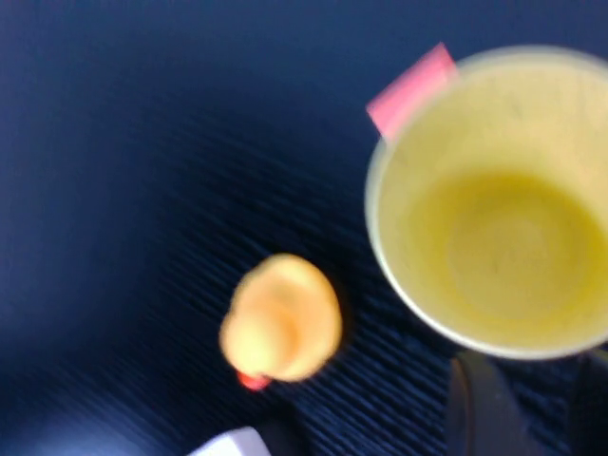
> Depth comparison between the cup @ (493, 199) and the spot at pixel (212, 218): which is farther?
The spot at pixel (212, 218)
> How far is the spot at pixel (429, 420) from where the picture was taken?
Approx. 237 mm
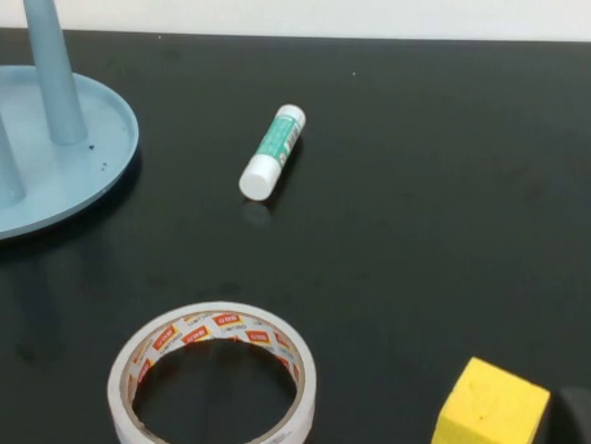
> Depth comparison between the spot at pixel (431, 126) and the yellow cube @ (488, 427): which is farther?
The spot at pixel (431, 126)
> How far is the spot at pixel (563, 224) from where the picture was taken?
Approx. 463 mm
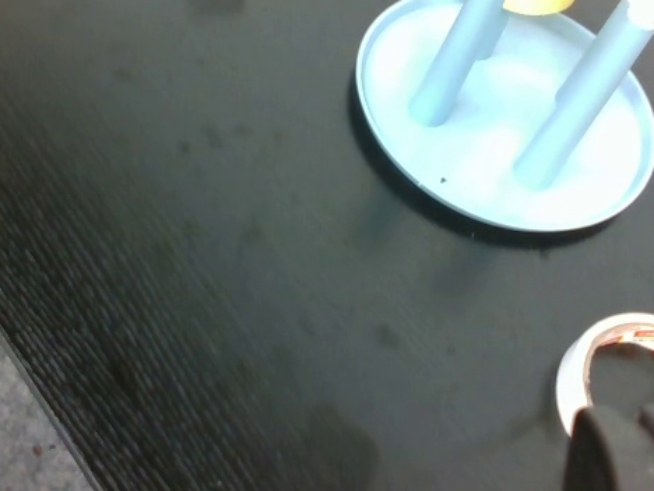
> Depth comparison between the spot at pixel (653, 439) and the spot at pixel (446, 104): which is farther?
The spot at pixel (446, 104)
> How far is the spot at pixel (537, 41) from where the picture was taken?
Approx. 559 mm
